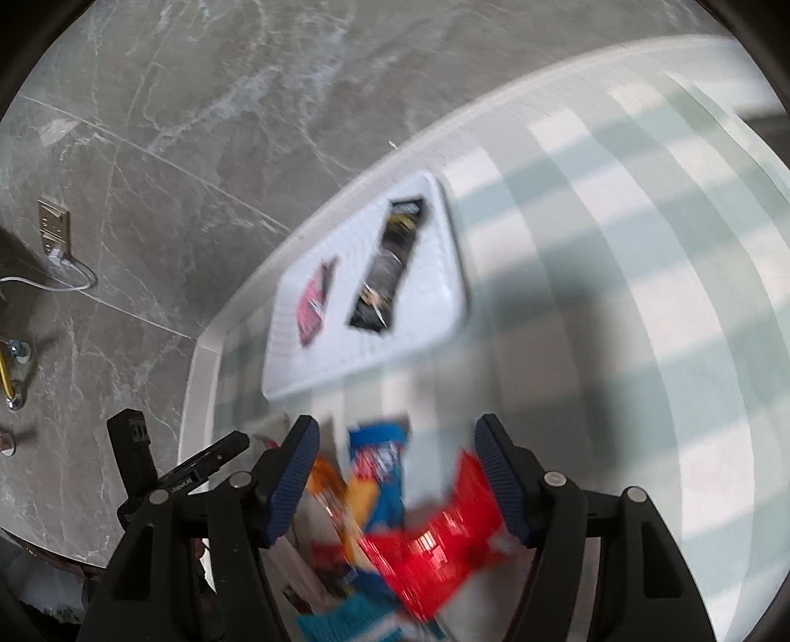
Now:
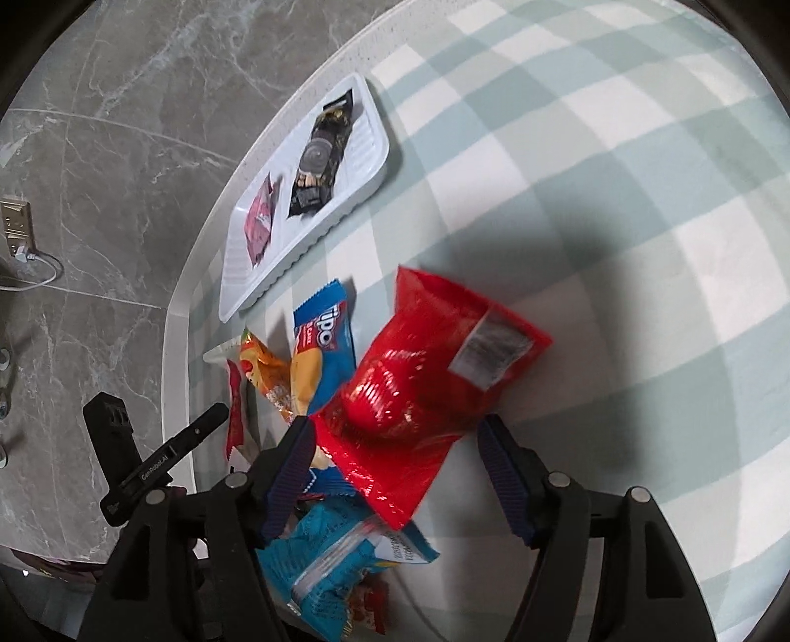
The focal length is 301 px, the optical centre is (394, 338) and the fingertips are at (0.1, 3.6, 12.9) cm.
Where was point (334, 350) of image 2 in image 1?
[388, 484]
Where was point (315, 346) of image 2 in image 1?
[373, 479]
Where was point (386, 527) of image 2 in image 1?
[414, 618]
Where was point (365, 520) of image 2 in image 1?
[396, 610]
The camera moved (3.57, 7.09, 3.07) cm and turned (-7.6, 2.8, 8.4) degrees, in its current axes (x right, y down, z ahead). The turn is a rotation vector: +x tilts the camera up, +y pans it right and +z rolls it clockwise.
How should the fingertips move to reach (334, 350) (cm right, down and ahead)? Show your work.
Match in image 1: (388, 484)
Lens distortion: too large to triangulate
Depth by eye ≈ 17.9 cm
Right of the camera = (x - centre x) · depth / focal length = (334 - 394) · 17.9 / 301 = -3.6 cm
Down from the camera = (y - centre y) · depth / focal length = (350 - 338) · 17.9 / 301 = 0.7 cm
From the fingertips = (right, down, depth) - fingertips = (-3.6, 0.7, 17.9) - (0.1, 3.6, 12.9) = (-3.7, -2.9, 5.0) cm
Between the fingers? no
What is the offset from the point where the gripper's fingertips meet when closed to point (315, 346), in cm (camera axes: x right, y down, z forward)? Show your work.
Match in image 1: (373, 479)
Lens distortion: too large to triangulate
Depth by eye ≈ 18.0 cm
Right of the camera = (x - centre x) · depth / focal length = (315 - 394) · 18.0 / 301 = -4.7 cm
Down from the camera = (y - centre y) · depth / focal length = (346 - 338) · 18.0 / 301 = 0.5 cm
From the fingertips = (right, down, depth) - fingertips = (-4.7, 0.5, 18.0) - (0.1, 3.6, 12.9) = (-4.8, -3.1, 5.1) cm
Between the fingers? no
